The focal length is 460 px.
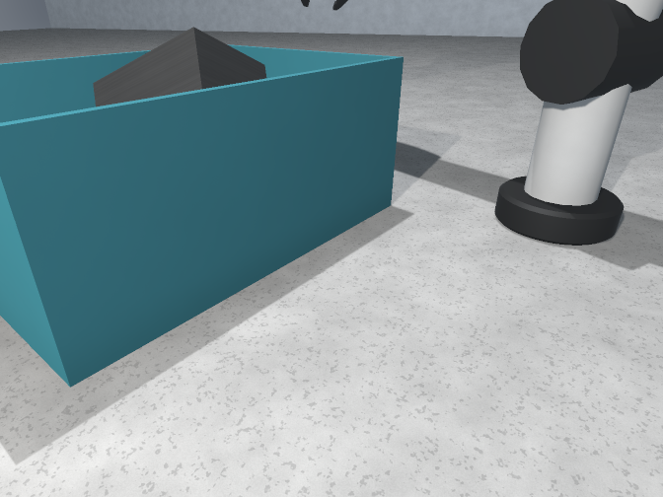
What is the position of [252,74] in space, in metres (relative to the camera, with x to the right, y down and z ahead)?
(-0.077, -0.168, 0.444)

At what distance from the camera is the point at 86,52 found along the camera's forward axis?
2.300m

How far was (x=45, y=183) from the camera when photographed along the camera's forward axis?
246mm

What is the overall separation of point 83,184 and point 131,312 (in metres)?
0.098

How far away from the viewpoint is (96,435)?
264 millimetres

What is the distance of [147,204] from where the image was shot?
0.301 meters

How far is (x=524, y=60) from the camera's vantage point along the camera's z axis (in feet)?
1.530

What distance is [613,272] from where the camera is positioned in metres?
0.444

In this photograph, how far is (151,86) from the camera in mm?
404

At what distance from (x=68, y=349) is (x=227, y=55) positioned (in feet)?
0.921

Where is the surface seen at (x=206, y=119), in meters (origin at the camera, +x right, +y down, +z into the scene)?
(-0.087, -0.090, 0.319)

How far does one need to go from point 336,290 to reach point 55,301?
218 mm

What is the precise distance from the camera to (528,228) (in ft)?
1.633

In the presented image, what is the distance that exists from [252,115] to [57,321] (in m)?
0.197

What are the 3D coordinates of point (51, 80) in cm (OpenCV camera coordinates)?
(-30.6, -18.4, 48.9)

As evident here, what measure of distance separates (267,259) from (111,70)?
0.325 m

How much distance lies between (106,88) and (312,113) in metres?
0.205

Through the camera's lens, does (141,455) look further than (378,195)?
No

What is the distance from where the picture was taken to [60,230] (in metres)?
0.260
